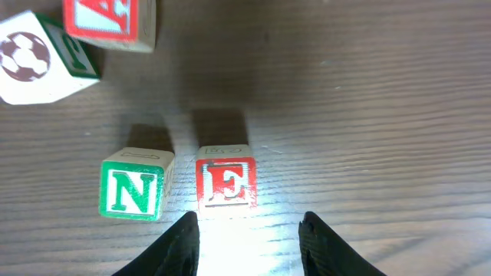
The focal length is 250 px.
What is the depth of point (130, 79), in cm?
14.0
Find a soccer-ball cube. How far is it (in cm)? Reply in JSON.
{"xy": [44, 60], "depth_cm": 10.7}
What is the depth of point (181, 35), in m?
0.14
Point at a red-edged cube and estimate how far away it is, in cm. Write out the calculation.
Position in the image: (225, 162)
Opposite edges: (196, 179), (255, 177)
Size in the image = sqrt((255 - 196)**2 + (179 - 177)**2) = 59 px
Actual size ~ 3.0 cm
Depth = focal length * actual size / size in the image = 250 * 3.0 / 59 = 12.7 cm
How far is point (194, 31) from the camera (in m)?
0.14
